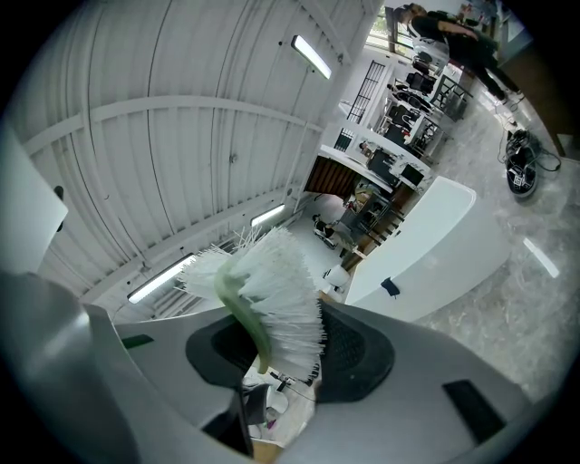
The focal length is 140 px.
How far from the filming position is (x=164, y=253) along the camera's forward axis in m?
1.413

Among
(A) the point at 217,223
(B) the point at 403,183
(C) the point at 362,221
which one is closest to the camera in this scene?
(A) the point at 217,223

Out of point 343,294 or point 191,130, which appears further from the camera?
point 343,294

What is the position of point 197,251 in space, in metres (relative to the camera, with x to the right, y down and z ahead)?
(-1.670, 0.354, 2.157)

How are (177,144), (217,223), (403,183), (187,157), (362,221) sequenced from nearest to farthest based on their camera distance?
(177,144) → (187,157) → (217,223) → (403,183) → (362,221)

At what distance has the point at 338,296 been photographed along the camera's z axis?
9.368 ft

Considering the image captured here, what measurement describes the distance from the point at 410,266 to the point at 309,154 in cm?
344.4

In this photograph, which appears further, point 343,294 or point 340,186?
point 340,186

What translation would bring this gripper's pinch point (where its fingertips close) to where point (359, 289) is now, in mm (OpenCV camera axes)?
(725, 556, 1186)

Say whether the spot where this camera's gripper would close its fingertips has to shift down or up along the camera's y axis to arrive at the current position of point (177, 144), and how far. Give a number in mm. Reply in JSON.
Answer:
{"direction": "up", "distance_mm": 951}

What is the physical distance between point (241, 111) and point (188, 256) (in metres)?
2.092

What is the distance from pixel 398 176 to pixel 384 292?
2460 mm

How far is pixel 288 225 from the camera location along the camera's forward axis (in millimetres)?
4562

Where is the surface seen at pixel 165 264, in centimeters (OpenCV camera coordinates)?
(-194.1, 50.4, 165.6)

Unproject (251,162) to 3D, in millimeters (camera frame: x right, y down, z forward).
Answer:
(-657, -1151, 2102)

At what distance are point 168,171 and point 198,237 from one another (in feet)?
3.963

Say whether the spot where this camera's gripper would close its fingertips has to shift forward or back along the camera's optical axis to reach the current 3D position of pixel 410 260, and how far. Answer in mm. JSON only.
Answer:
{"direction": "forward", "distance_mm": 703}

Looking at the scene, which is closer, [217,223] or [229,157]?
[229,157]

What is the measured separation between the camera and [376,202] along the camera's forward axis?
10.027 feet

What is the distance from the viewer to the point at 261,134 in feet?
6.106

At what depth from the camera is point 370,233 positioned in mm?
3182

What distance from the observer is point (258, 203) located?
2.717 metres

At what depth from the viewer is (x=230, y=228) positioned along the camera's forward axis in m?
2.643

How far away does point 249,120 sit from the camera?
1.537 m

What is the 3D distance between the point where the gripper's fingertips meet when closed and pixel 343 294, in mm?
3388

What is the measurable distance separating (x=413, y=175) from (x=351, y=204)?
5.945ft

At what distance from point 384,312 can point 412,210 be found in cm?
107.2
